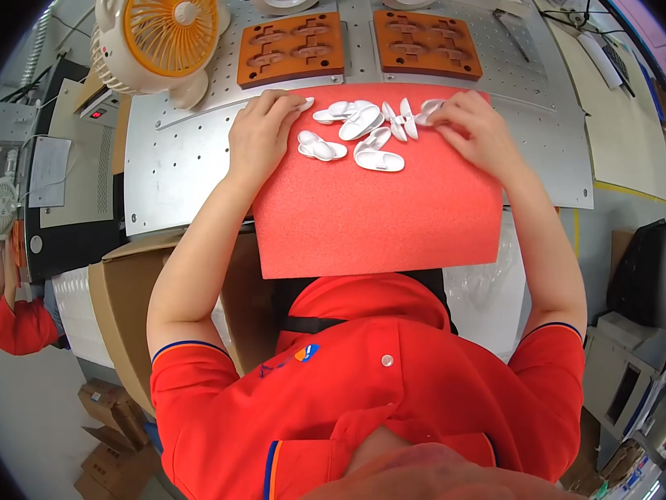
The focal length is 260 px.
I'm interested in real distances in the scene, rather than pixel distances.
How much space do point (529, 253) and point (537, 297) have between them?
0.206 feet

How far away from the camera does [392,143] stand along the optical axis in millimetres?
302

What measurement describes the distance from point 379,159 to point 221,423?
322 mm

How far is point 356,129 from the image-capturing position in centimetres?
28.9

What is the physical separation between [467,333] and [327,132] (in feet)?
1.976

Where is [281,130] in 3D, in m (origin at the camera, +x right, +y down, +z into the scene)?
(-0.064, -0.145, 0.286)

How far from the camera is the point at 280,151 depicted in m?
0.294

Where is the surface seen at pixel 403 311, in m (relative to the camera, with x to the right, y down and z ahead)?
(0.105, 0.092, 0.370)

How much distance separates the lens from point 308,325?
0.388 m

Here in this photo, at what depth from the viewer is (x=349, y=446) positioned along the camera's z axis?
15.4 cm

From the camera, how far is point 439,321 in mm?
368

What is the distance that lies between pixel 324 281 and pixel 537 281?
33.8cm

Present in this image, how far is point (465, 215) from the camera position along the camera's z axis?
0.312 meters

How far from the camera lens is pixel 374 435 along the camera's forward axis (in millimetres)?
171

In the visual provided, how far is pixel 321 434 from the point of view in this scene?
16.4cm

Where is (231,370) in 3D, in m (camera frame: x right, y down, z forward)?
(-0.116, 0.133, 0.251)

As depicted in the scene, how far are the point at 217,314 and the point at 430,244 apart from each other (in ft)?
1.312
